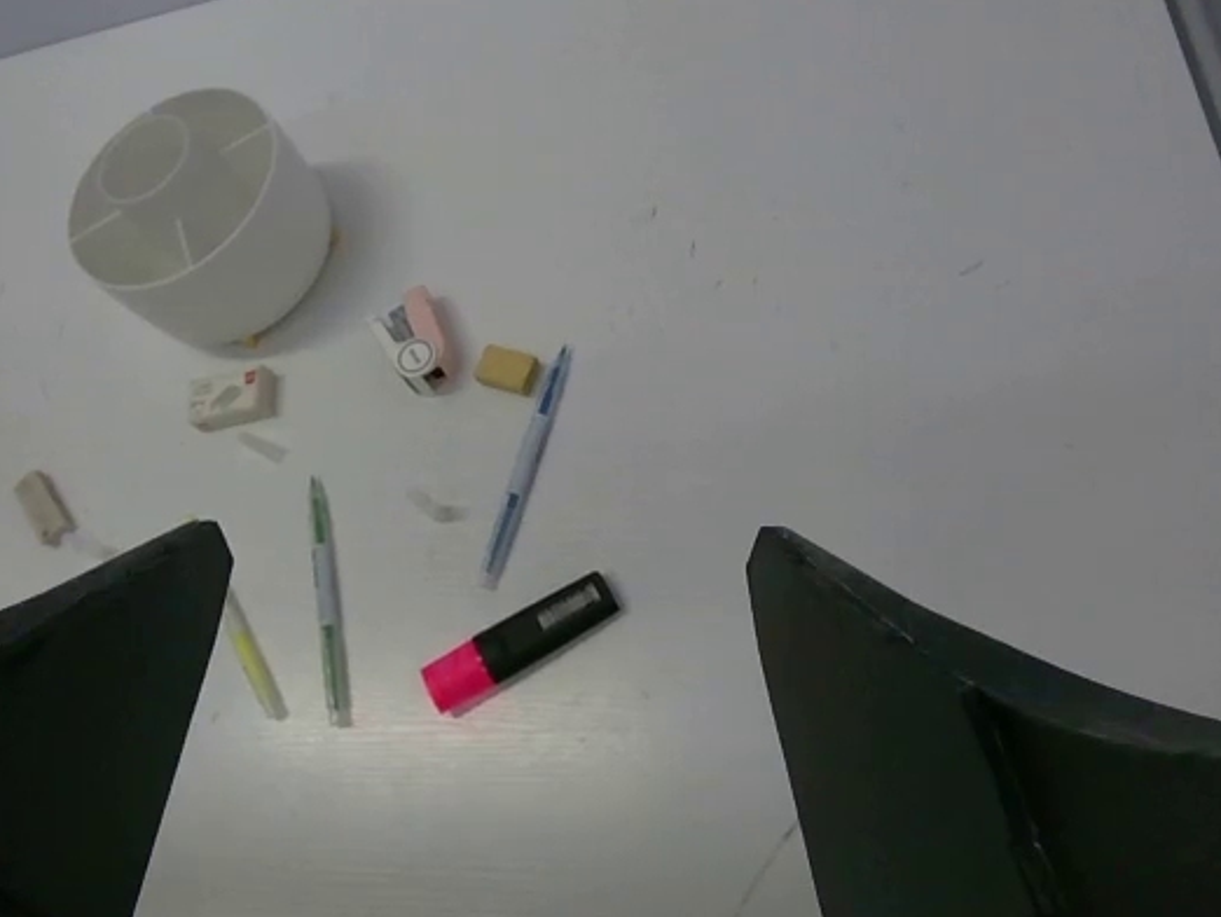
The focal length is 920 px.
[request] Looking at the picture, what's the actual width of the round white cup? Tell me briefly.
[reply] About 5.6 inches.
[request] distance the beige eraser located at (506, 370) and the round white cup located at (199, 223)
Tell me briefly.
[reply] Somewhere around 8.0 inches.
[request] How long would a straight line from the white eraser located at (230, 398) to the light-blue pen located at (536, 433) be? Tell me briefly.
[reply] Close to 7.9 inches.
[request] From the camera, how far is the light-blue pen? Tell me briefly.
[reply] Looks like 20.2 inches.
